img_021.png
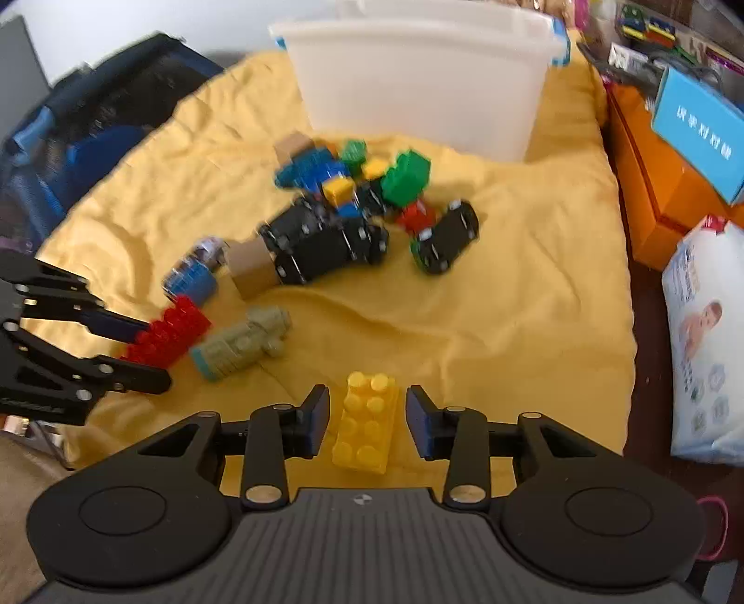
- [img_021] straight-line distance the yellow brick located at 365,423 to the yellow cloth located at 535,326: 12 cm.
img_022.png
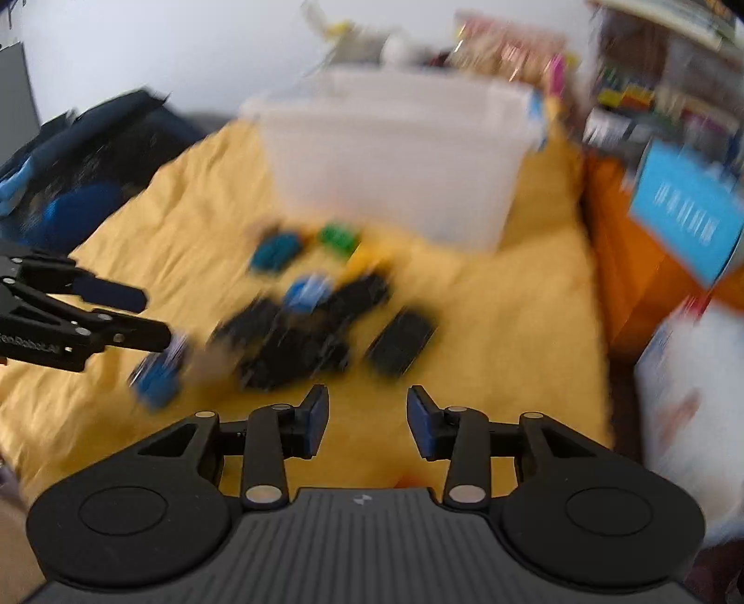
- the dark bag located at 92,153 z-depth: 45 cm.
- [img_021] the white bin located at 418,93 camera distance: 26 cm.
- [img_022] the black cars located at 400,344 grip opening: 3 cm.
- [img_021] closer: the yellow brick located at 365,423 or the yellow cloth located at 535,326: The yellow brick.
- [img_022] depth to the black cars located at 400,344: 23 cm.
